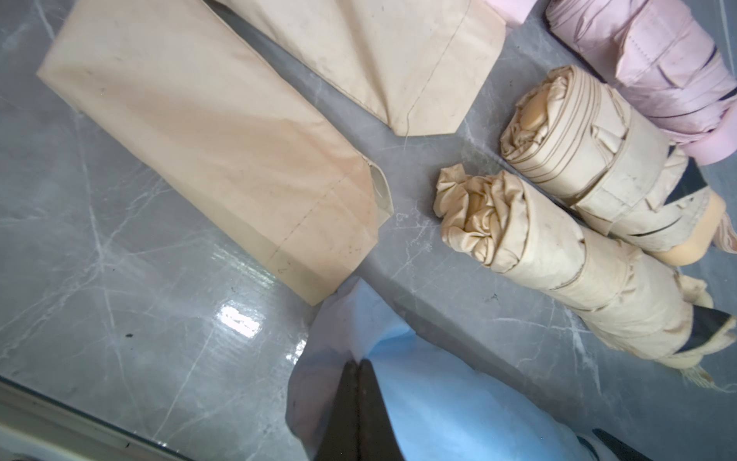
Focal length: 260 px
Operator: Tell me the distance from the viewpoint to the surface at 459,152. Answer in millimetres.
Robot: 175
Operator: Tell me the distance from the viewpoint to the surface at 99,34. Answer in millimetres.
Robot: 101
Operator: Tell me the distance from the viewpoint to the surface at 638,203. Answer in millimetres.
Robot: 154
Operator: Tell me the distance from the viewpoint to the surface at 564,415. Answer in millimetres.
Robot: 193
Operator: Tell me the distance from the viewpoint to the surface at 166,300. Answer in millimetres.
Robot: 142
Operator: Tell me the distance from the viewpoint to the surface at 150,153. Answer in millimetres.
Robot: 111
